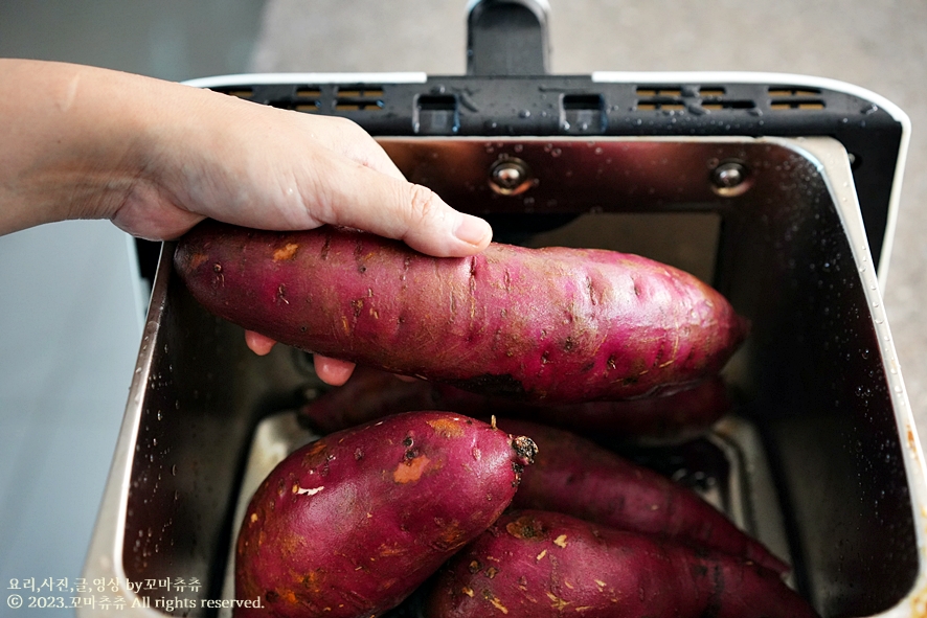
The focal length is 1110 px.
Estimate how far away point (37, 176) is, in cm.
38.8
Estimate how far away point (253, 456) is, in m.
0.497
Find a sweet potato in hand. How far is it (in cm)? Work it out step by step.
Location: (468, 310)
Endpoints: (179, 272), (736, 347)
Apparent size = √((736 - 179)² + (347 - 272)²) = 562 px
Actual size ≈ 20.0 cm
Distance from the camera = focal length × actual size / apparent size = 1110 × 20.0 / 562 = 39.5 cm
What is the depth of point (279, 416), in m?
0.513
